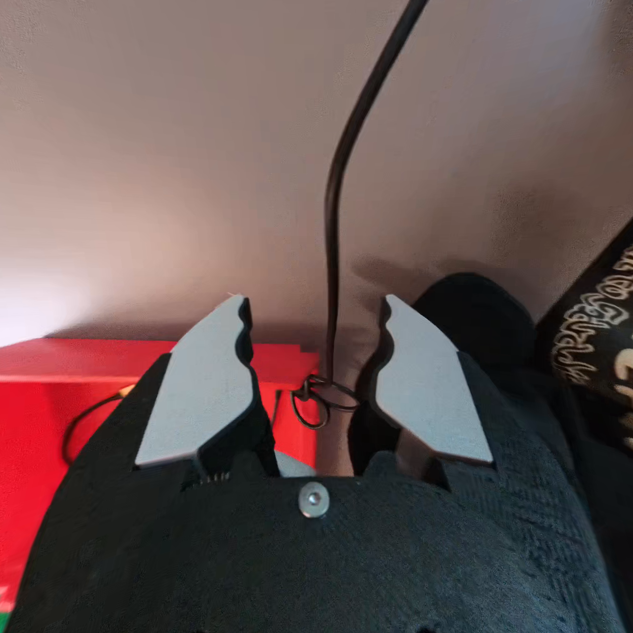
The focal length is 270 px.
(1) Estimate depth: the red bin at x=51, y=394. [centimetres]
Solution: The camera is 27.9 centimetres from the red bin at x=51, y=394.
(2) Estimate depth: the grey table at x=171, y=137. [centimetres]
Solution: The camera is 22.2 centimetres from the grey table at x=171, y=137.
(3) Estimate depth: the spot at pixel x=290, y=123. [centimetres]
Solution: The camera is 22.0 centimetres from the spot at pixel x=290, y=123.
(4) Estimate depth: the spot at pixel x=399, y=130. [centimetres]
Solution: The camera is 22.3 centimetres from the spot at pixel x=399, y=130.
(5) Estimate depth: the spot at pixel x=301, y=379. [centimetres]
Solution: The camera is 17.8 centimetres from the spot at pixel x=301, y=379.
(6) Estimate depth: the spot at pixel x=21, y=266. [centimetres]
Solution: The camera is 24.6 centimetres from the spot at pixel x=21, y=266.
